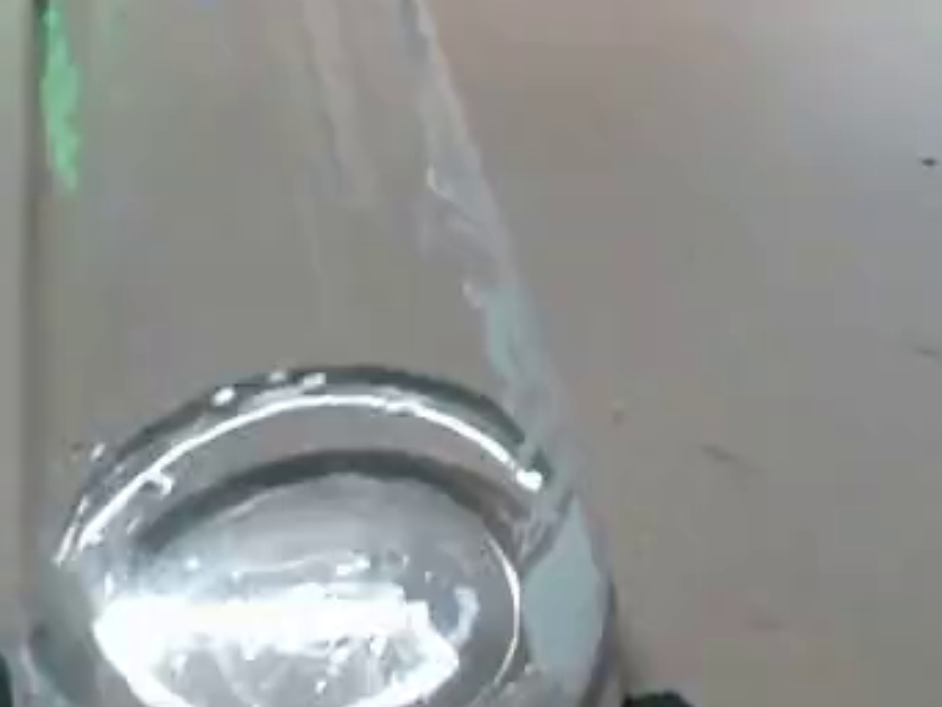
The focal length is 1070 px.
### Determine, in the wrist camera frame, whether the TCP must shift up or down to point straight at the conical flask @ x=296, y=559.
up

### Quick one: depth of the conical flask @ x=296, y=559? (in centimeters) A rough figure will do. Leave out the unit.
16

